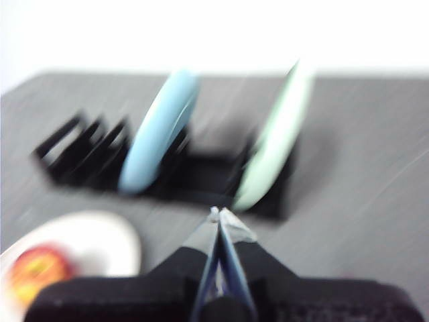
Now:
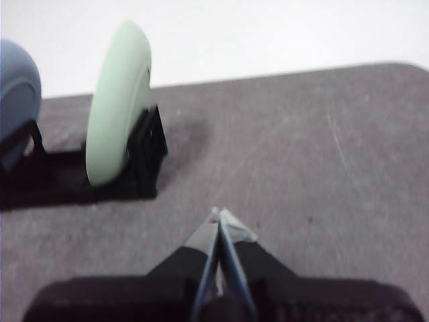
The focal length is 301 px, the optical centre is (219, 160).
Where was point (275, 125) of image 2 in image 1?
[411, 156]
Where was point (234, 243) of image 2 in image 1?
on the gripper
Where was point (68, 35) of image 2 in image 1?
[206, 16]
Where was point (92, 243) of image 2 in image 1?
hidden
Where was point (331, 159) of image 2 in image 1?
out of view
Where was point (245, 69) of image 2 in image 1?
[382, 65]
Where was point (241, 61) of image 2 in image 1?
[380, 56]
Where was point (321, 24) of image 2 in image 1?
out of view
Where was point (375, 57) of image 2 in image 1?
out of view
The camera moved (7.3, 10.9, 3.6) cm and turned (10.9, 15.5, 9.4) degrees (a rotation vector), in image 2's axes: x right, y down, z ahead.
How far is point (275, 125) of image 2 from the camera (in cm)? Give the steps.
Same point in image 1: (411, 156)
Lens distortion: small
With the camera's turn undone = (411, 156) rotated by (-10.9, -15.5, -9.4) degrees = (314, 189)
Disparity in y = 189 - 125 = 64 px
Pixels from centre = 189 - 160 = 29 px
Depth = (focal length · move down - pixels from centre · move ahead) / disparity = (301 · 10.9 - 29 · 3.6) / 64 = (3280.9 - 104.4) / 64 = 3176.5 / 64 = 49.6 cm
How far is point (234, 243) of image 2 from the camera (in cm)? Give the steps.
Same point in image 1: it moves with the camera, so can't triangulate
Depth ≈ 9.8 cm
